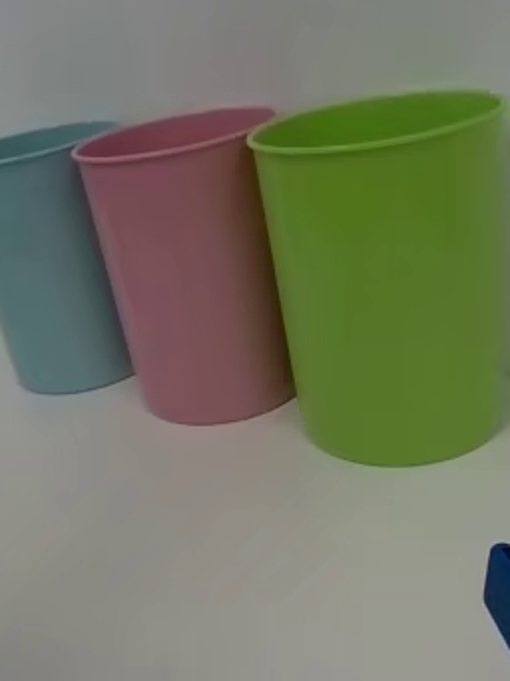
Input: Give me the depth of the blue bin @ (46, 261). I need it in cm.
Output: The blue bin @ (46, 261) sits about 65.1 centimeters away.
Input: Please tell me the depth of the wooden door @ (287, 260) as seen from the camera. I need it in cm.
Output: I don't see the wooden door anywhere in the frame.
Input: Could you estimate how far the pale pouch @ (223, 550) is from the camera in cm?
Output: I'd need a view that shows the pale pouch, and this one doesn't.
